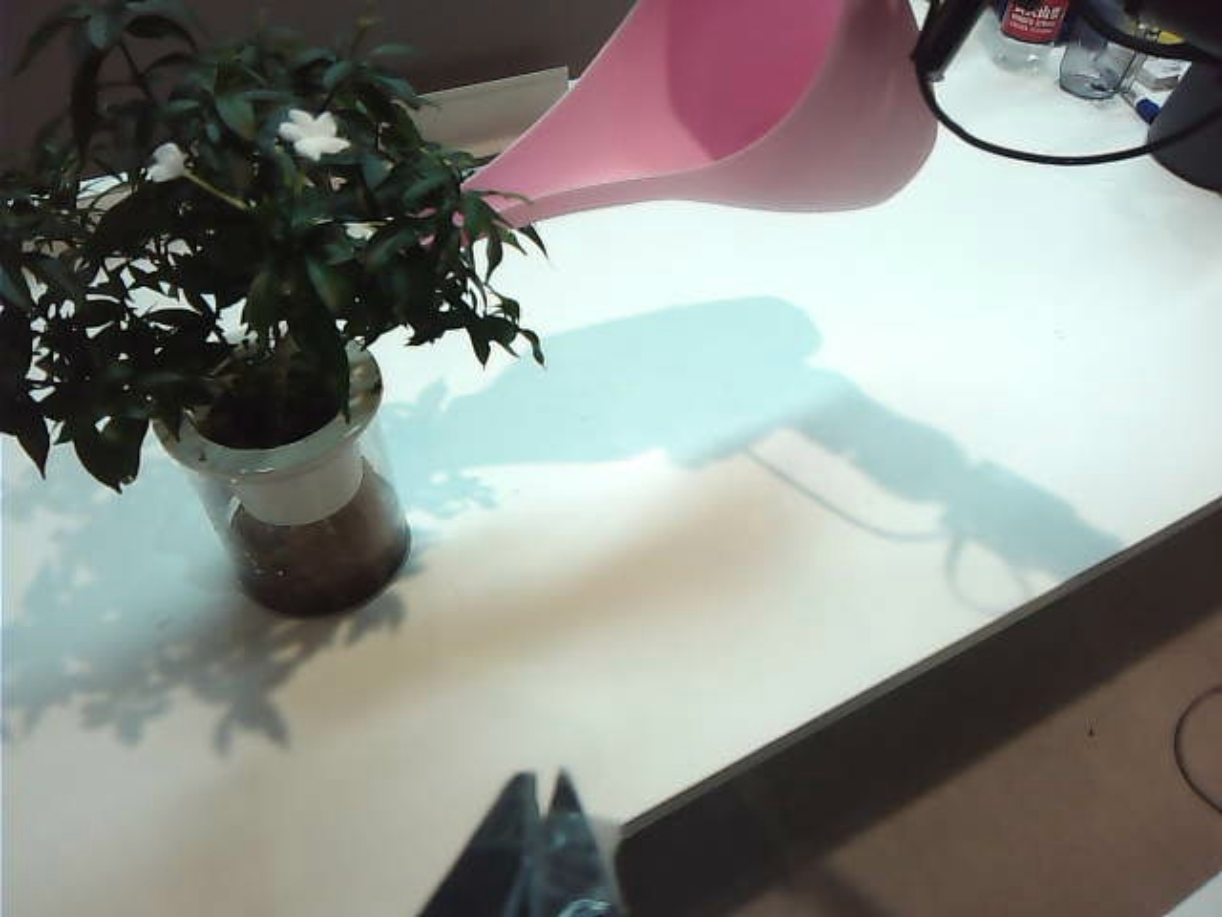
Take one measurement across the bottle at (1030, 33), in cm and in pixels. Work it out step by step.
Physical size ~ 6.4 cm
Opposite edges: (1000, 28), (1056, 38)
Apparent size = sqrt((1056 - 1000)**2 + (38 - 28)**2) = 57 px
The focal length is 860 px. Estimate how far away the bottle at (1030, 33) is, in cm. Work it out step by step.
Depth = focal length * physical size / apparent size = 860 * 6.4 / 57 = 96.6 cm
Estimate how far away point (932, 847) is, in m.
1.08
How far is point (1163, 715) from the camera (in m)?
1.22
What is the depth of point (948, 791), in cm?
112.8
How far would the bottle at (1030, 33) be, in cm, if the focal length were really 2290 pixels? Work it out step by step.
Depth = focal length * physical size / apparent size = 2290 * 6.4 / 57 = 257.1 cm
